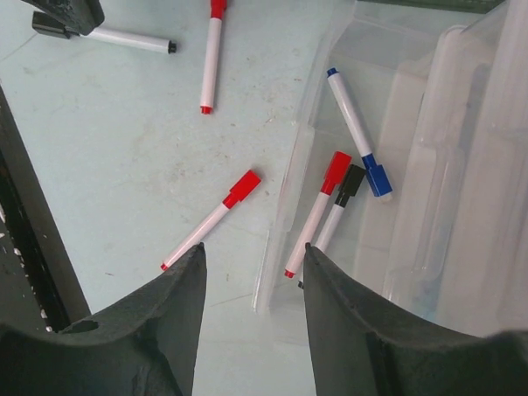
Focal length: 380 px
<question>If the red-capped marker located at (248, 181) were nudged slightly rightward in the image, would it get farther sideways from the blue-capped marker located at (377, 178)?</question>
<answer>no</answer>
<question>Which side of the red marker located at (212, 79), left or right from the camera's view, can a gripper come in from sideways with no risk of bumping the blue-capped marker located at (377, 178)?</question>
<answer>left</answer>
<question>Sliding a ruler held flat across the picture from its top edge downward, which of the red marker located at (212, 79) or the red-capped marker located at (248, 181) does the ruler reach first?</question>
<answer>the red marker</answer>
